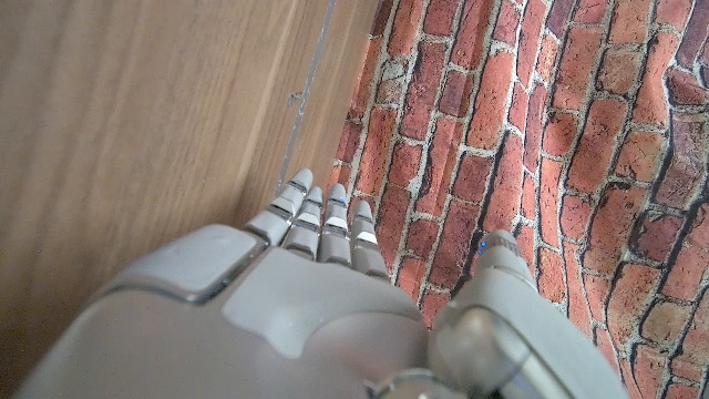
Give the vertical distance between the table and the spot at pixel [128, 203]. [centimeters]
It's 0.0 centimetres up.
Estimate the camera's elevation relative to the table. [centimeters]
It's 10.3 centimetres up.
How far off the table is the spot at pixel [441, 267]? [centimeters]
Its height is 28.1 centimetres.
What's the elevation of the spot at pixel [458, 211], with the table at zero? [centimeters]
Its height is 27.5 centimetres.
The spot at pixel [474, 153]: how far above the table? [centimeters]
Its height is 27.4 centimetres.
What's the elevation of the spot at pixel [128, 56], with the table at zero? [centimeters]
It's 0.0 centimetres up.
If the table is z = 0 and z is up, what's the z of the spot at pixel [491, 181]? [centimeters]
Its height is 31.6 centimetres.
